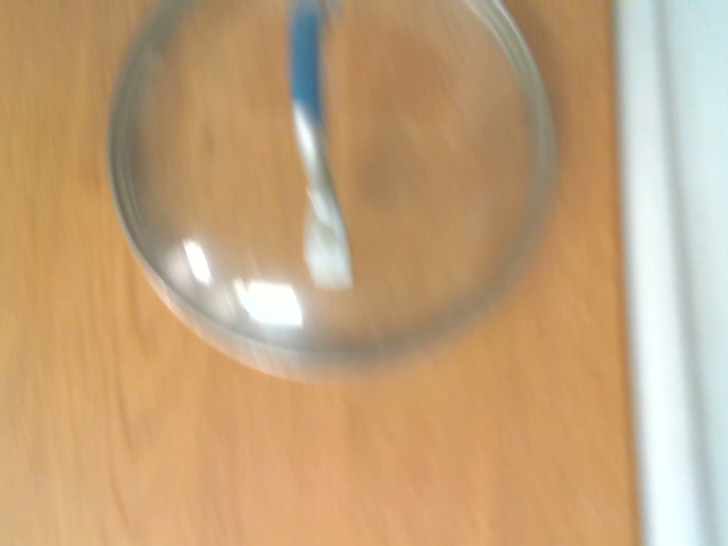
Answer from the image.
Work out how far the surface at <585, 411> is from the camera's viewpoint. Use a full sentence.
From where the picture was taken, the surface at <585, 411> is about 9.9 inches away.
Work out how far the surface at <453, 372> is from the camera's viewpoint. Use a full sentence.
From where the picture was taken, the surface at <453, 372> is about 10.0 inches away.
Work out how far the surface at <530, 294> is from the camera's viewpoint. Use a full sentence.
From where the picture was taken, the surface at <530, 294> is about 10.1 inches away.
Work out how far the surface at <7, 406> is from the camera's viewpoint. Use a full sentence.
From where the picture was taken, the surface at <7, 406> is about 10.0 inches away.
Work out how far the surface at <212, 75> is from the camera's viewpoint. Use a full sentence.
From where the picture was taken, the surface at <212, 75> is about 10.6 inches away.
